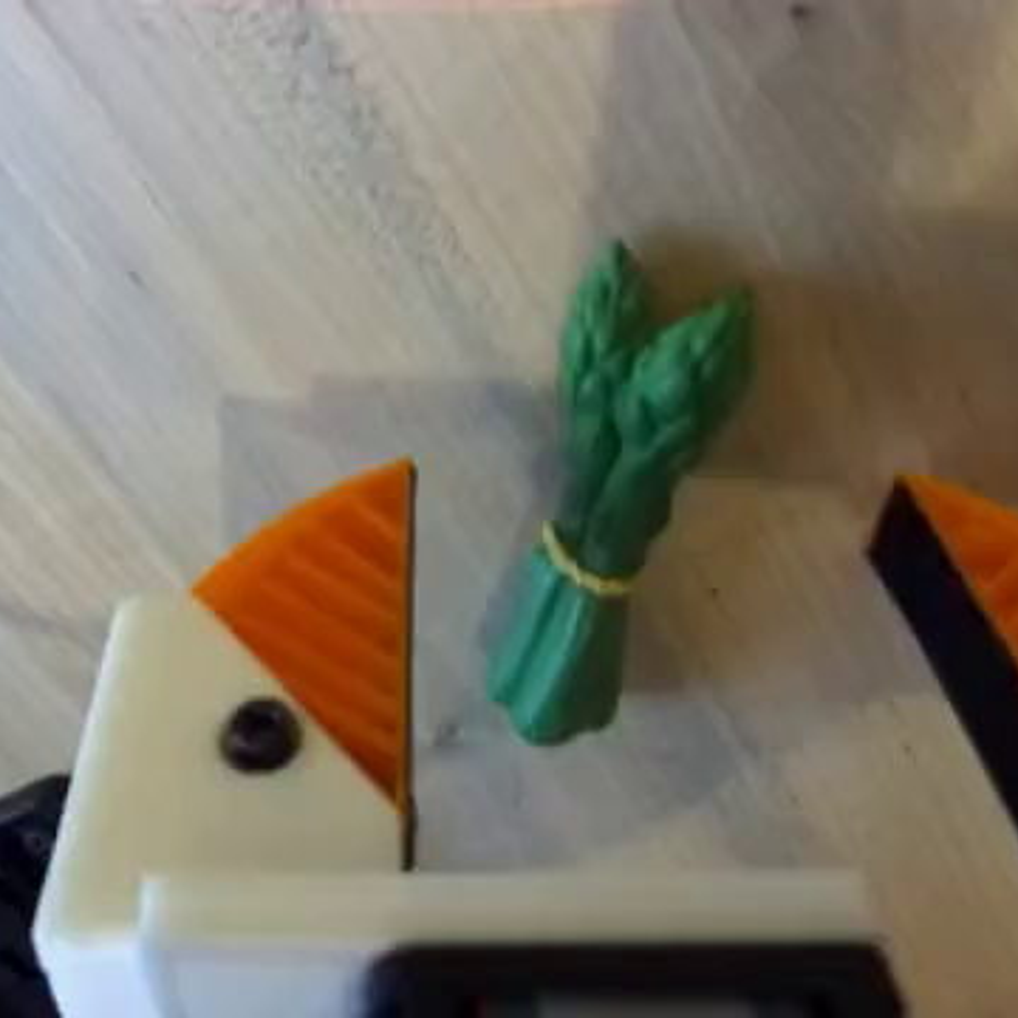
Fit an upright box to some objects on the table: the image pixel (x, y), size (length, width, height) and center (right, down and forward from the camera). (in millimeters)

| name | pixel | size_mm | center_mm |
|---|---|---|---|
| green toy asparagus bunch | [643, 402] | [92, 28, 29] | [17, 1, 193] |

